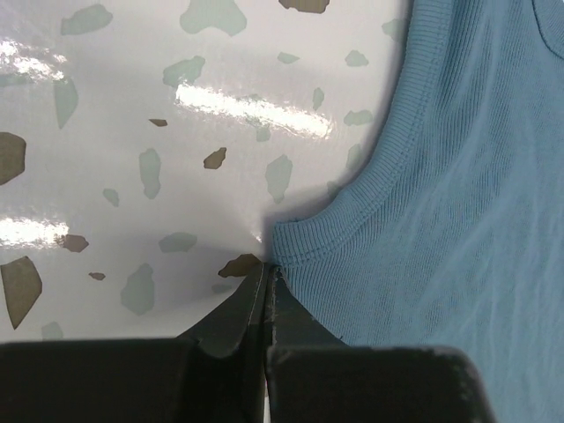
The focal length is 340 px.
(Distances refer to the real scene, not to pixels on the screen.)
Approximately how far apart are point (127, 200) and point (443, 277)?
0.554 ft

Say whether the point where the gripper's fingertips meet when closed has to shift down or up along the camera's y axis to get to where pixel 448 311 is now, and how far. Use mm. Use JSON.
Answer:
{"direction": "down", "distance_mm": 35}

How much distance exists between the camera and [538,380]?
0.952ft

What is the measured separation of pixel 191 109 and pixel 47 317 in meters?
0.091

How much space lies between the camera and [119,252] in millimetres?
126

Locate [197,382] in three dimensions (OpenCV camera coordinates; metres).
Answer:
(-0.011, 0.020, 0.040)

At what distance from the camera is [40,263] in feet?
0.383

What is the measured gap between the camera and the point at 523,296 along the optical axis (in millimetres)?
240

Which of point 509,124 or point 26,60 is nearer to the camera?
point 26,60

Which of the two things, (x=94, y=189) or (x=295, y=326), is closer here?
(x=295, y=326)

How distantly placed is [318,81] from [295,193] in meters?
0.046

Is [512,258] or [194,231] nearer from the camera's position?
[194,231]

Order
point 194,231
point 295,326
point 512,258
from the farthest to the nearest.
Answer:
point 512,258
point 194,231
point 295,326

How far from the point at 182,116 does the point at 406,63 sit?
0.096m

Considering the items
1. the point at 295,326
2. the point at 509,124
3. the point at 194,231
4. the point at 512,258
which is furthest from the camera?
the point at 512,258

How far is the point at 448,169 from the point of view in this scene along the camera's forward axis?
0.170m

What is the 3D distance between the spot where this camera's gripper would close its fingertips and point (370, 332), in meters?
0.076

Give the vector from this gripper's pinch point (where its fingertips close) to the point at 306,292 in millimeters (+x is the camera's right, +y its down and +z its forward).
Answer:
(17, 12, 11)

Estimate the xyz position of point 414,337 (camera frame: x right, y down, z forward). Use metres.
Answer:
(0.075, 0.072, 0.201)

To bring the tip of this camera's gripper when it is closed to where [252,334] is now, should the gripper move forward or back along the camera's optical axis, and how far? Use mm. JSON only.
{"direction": "back", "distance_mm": 71}

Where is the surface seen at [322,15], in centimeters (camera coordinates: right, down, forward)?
(1.3, -7.5, 12.8)

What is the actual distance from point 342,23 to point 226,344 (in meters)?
0.123

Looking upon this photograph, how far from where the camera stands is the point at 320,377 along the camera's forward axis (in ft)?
0.103

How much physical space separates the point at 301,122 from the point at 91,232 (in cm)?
8.8

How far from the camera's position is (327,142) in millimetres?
146

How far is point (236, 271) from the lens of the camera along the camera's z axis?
0.484 ft

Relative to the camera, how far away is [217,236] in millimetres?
139
